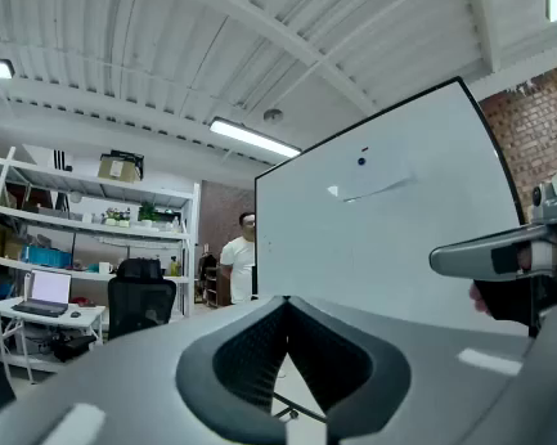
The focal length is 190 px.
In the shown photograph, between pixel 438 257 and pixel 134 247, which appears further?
pixel 134 247

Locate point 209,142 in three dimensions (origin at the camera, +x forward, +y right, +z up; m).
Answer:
(2.536, -1.002, 1.137)

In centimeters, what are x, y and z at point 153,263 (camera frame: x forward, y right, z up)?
(124.5, -88.2, -30.3)

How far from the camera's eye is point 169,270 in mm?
1844

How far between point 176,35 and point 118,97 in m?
1.127

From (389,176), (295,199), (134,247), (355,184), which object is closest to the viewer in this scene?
(389,176)

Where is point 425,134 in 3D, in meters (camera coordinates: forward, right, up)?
(0.531, 0.511, 0.295)

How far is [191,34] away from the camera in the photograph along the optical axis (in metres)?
1.092

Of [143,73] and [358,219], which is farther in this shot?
[143,73]

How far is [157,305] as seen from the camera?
1.204 m

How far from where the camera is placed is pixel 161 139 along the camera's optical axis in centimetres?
234.1

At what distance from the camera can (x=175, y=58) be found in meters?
1.298

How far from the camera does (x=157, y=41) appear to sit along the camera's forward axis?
109.0 cm

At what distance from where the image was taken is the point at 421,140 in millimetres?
543

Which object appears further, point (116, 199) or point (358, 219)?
point (116, 199)

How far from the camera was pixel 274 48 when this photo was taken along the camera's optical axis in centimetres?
131.1

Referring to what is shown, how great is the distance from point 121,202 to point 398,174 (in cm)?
272.5

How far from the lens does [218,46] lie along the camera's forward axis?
125.4 cm

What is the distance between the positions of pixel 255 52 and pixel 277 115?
627 millimetres

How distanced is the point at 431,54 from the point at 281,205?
7.041 ft

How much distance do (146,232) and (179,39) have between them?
5.782 ft

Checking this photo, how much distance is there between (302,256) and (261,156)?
8.520 feet

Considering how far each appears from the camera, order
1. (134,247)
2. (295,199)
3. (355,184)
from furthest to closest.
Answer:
(134,247) > (295,199) > (355,184)
